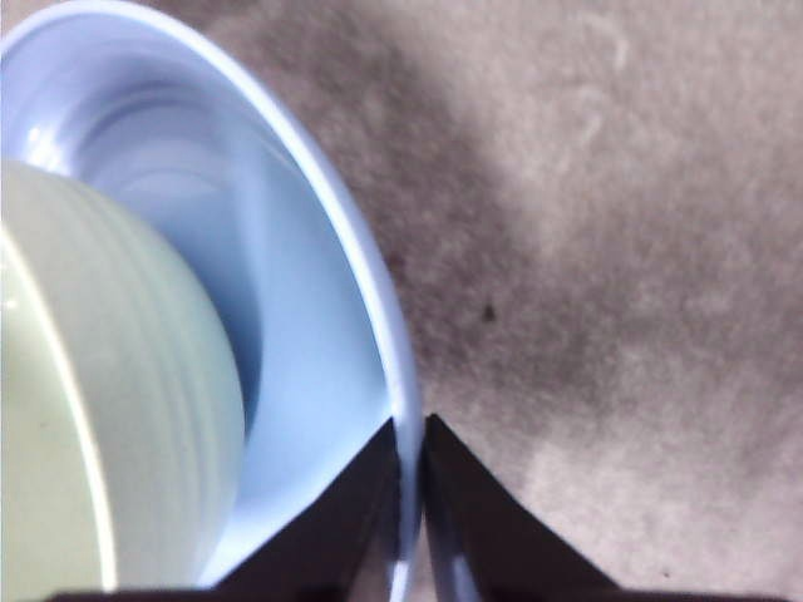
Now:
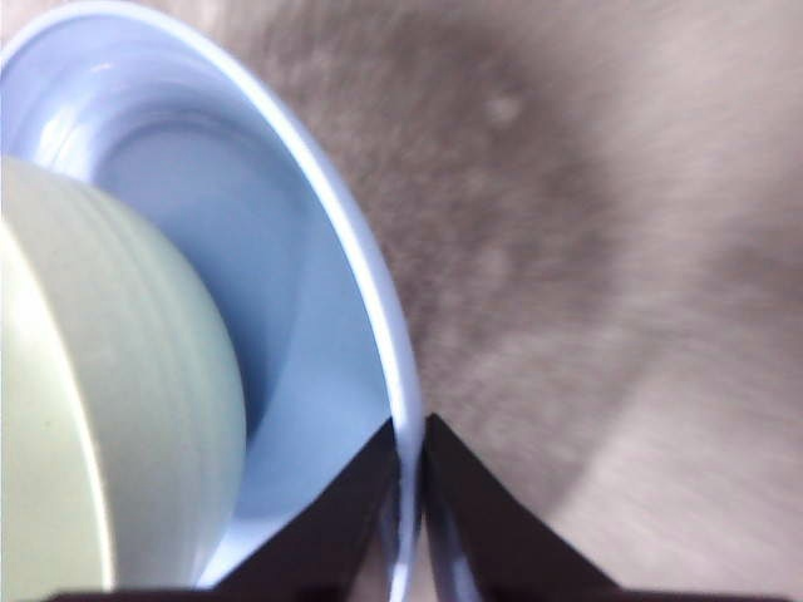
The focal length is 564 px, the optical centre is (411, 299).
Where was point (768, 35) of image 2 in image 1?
out of view
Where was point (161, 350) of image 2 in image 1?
moved
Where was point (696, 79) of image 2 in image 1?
out of view
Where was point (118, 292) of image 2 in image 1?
moved
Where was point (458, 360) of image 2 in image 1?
hidden
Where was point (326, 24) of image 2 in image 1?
out of view
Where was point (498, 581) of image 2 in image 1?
on the gripper
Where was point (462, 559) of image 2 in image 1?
on the gripper
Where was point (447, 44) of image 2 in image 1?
out of view
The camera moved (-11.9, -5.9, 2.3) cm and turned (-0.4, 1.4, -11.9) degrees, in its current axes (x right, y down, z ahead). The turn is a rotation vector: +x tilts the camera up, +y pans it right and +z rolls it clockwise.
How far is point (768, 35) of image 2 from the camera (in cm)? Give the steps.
In image 1: out of view, so can't triangulate
Estimated depth: about 12.3 cm
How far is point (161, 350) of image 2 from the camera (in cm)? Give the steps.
In image 1: it moved, so can't triangulate
Estimated depth: about 11.6 cm
